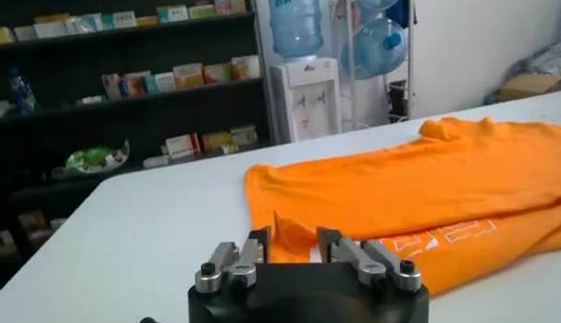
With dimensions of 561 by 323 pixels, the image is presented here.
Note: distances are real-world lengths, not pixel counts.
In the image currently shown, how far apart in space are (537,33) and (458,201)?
8.088ft

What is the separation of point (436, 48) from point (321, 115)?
0.998m

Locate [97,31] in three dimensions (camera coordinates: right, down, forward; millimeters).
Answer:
(-824, -584, 1358)

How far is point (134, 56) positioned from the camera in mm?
1621

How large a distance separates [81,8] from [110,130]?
61.7 centimetres

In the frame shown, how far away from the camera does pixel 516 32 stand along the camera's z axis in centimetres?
200.8

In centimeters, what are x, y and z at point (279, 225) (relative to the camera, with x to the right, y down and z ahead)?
(-0.1, 6.6, 30.9)

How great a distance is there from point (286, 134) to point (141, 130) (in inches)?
33.23

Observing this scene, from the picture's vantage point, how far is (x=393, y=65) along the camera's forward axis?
1.517m

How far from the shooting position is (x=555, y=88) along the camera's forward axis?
1.838 metres

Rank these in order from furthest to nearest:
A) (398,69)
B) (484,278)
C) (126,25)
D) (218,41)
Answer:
(398,69) > (218,41) > (126,25) > (484,278)

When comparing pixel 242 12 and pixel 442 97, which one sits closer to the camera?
pixel 242 12

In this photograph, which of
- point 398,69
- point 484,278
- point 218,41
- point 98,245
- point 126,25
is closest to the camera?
point 484,278

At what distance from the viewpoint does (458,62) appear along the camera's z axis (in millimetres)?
2003

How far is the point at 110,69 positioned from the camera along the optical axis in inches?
63.85

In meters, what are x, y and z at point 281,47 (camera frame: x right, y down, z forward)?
(0.005, -0.573, 1.522)

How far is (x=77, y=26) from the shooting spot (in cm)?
136.7

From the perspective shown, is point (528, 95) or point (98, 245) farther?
point (528, 95)

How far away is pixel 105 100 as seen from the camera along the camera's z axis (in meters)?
1.555

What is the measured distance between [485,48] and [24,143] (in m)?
2.872

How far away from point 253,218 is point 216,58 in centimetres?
151.2

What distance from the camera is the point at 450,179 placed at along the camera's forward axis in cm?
39.3
